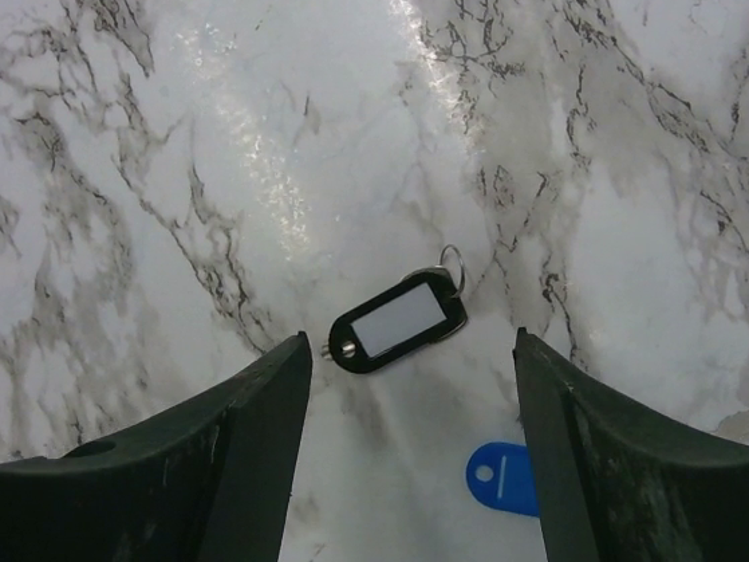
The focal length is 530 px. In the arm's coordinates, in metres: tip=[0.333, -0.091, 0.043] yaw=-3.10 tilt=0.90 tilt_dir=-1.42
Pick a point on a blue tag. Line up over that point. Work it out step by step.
Blue tag: pixel (499, 475)
Going straight down, the gripper lands at: (426, 338)
Gap right in the image ≈ 0.024 m
Gap up in the image ≈ -0.046 m
Image right, in the arm's axes = (cos(yaw), sin(yaw)) = (cos(-3.10), sin(-3.10)) = (-0.999, -0.042)
Image up, in the arm's axes = (-sin(yaw), cos(yaw)) = (0.042, -0.999)
Move = gap right * image right + gap up * image up = 0.024 * (-0.999, -0.042) + (-0.046) * (0.042, -0.999) = (-0.026, 0.045) m
Target = tip + move = (0.333, -0.091) + (-0.026, 0.045) = (0.307, -0.046) m
Length of the move = sqrt((-0.026)^2 + 0.045^2) = 0.052 m
Lined up already (within 0.02 m)? 0.052 >= 0.02, so no
